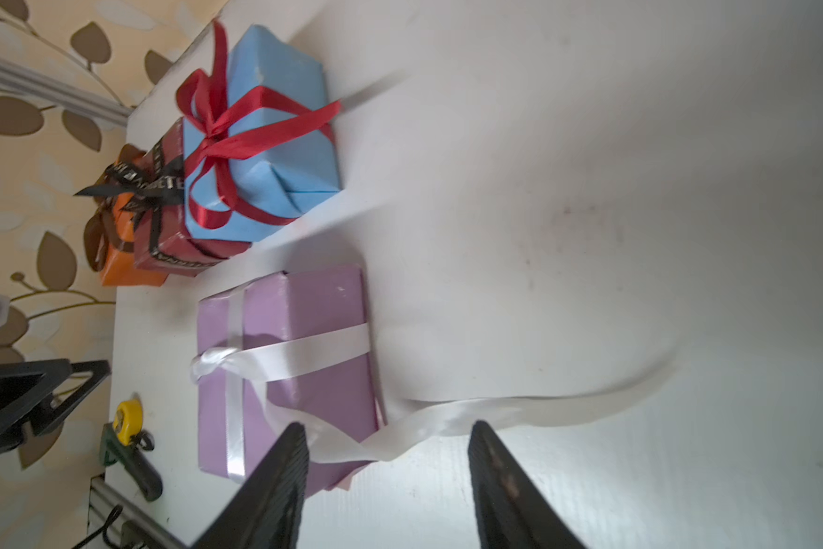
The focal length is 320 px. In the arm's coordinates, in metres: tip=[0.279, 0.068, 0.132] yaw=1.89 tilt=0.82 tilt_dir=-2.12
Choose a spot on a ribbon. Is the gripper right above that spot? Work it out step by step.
Ribbon: at (201, 95)
Where the gripper would land: (500, 371)
Gap right in the image ≈ -0.220 m
Gap up in the image ≈ 0.207 m
Image right, in the arm's axes = (cos(yaw), sin(yaw)) = (cos(1.89), sin(1.89)) = (-0.314, 0.949)
Image up, in the arm's axes = (-sin(yaw), cos(yaw)) = (-0.949, -0.314)
Move = gap right · image right + gap up · image up = -0.220 · (-0.314, 0.949) + 0.207 · (-0.949, -0.314) = (-0.127, -0.274) m
Target = tip + move = (0.279, 0.068) + (-0.127, -0.274) = (0.152, -0.206) m
Distance to move = √((-0.127)² + (-0.274)²) = 0.302 m
Lined up (within 0.02 m)? 0.302 ≥ 0.02, so no
